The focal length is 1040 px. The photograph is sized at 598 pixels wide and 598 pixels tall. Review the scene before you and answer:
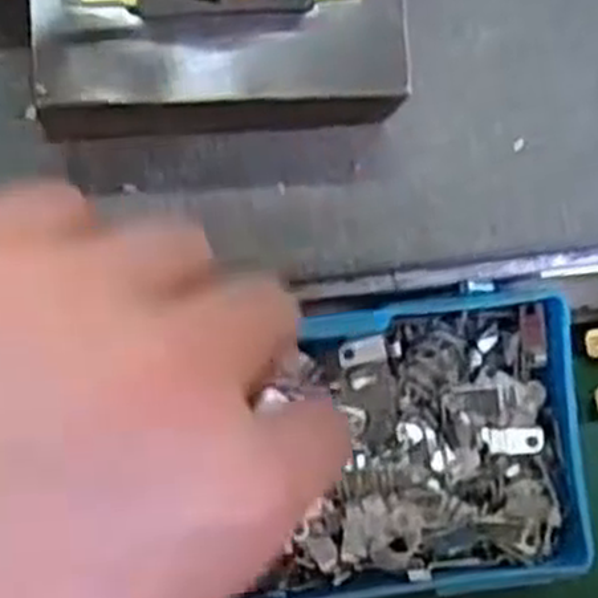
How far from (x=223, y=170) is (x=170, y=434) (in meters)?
0.094

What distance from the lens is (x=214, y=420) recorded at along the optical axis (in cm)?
17.2

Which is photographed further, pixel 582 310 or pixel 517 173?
pixel 582 310

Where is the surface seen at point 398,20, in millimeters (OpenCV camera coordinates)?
(22, -61, 228)

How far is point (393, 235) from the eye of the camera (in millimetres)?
251

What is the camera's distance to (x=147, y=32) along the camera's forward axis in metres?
0.220

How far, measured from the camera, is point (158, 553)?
0.528ft

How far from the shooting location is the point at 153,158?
0.242m

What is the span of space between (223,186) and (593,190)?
91 millimetres

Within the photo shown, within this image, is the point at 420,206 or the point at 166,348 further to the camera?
the point at 420,206

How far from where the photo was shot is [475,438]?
0.267 meters

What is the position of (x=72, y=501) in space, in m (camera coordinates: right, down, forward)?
(-0.034, 0.030, 0.154)

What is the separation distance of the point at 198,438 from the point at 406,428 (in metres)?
0.109

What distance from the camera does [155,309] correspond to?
0.572 feet

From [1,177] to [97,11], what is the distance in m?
0.048

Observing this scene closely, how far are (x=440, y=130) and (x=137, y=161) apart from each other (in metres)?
0.074

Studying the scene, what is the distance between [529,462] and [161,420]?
129mm

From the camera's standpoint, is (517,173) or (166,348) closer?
(166,348)

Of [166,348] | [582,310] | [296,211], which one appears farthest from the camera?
[582,310]

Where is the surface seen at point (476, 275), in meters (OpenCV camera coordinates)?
(0.044, -0.006, 0.262)

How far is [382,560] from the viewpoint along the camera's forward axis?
26.2 centimetres

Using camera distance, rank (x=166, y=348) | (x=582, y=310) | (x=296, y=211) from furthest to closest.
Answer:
(x=582, y=310) → (x=296, y=211) → (x=166, y=348)

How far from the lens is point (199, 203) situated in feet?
0.797
